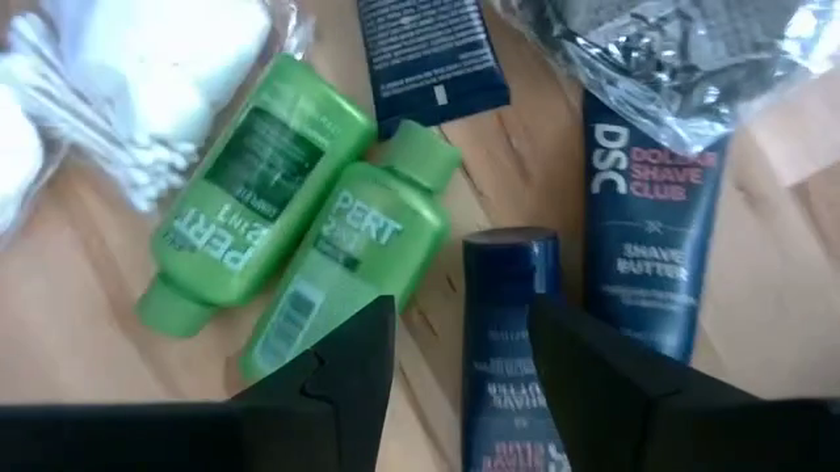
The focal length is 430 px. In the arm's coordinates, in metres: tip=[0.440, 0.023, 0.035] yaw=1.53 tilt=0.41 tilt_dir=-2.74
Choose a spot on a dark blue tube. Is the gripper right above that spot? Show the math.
Dark blue tube: at (509, 348)
Where the gripper would land: (475, 297)
Gap right in the image ~ 0.011 m
Gap up in the image ~ -0.015 m
Image right, in the arm's axes = (cos(yaw), sin(yaw)) = (cos(1.53), sin(1.53)) = (0.041, 0.999)
Image up, in the arm's axes = (-sin(yaw), cos(yaw)) = (-0.999, 0.041)
Move = gap right * image right + gap up * image up = 0.011 * (0.041, 0.999) + (-0.015) * (-0.999, 0.041) = (0.015, 0.010) m
Target = tip + move = (0.440, 0.023) + (0.015, 0.010) = (0.455, 0.033) m
Length of the move = sqrt(0.015**2 + 0.010**2) = 0.018 m
Lined up (within 0.02 m)? 0.018 < 0.02, so yes
